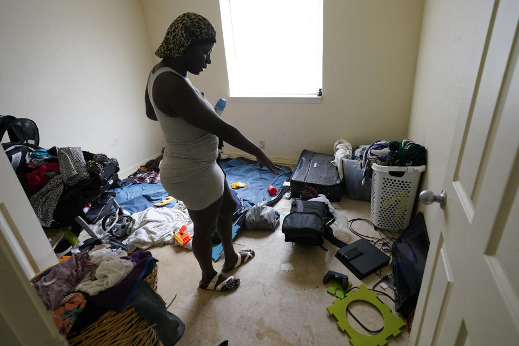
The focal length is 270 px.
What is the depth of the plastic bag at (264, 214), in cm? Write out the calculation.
Edge pixels: (245, 216), (280, 216)
Real size ≈ 28.5 cm
Apparent size = 280 − 245 = 35 px
Depth = focal length × real size ÷ apparent size = 270 × 28.5 ÷ 35 = 219.9 cm
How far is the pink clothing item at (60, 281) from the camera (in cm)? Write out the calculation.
Edge pixels: (39, 296), (90, 258)
Real size ≈ 22.4 cm
Apparent size = √((90 − 39)² + (296 − 258)²) = 64 px
Depth = focal length × real size ÷ apparent size = 270 × 22.4 ÷ 64 = 94.5 cm
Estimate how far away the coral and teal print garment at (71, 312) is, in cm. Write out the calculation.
Edge pixels: (82, 293), (59, 332)
Real size ≈ 14.4 cm
Apparent size = √((82 − 59)² + (332 − 293)²) = 45 px
Depth = focal length × real size ÷ apparent size = 270 × 14.4 ÷ 45 = 86.4 cm
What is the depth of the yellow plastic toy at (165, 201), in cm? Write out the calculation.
Edge pixels: (155, 206), (173, 197)
Real size ≈ 19.4 cm
Apparent size = √((173 − 155)² + (206 − 197)²) = 20 px
Depth = focal length × real size ÷ apparent size = 270 × 19.4 ÷ 20 = 261.9 cm
